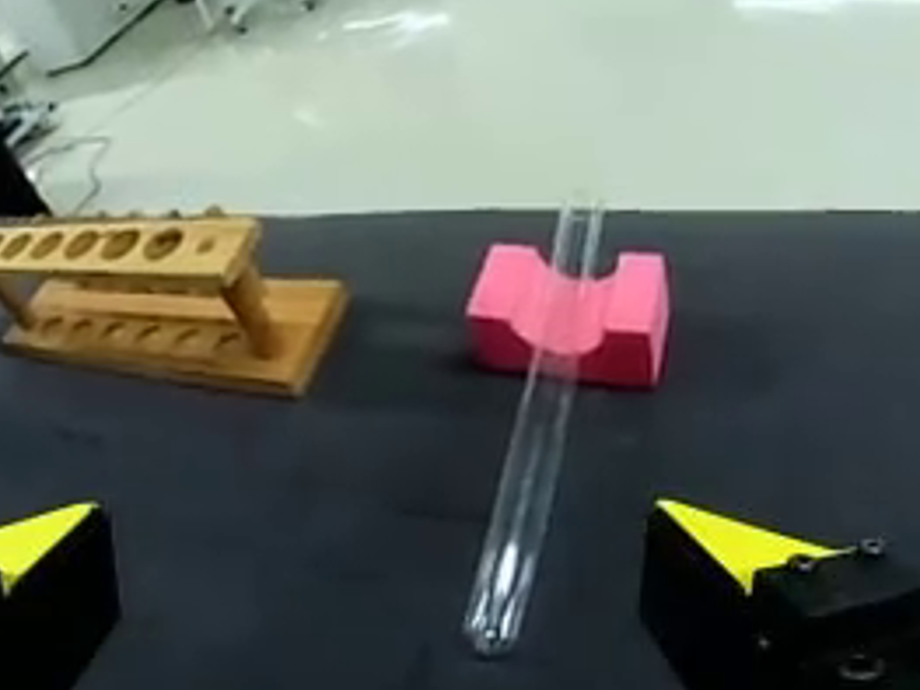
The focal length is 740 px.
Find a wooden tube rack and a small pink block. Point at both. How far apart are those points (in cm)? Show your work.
Wooden tube rack: at (190, 278), depth: about 31.1 cm
Small pink block: at (610, 334), depth: about 28.3 cm
Difference across the image: about 17.4 cm
Depth difference = 31.1 - 28.3 = 2.8 cm
Straight-line distance = sqrt(difference across the image^2 + depth difference^2) = sqrt(17.4^2 + 2.8^2) = 17.6 cm
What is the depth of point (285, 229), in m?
0.460
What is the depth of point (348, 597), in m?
0.263
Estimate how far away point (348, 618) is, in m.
0.257
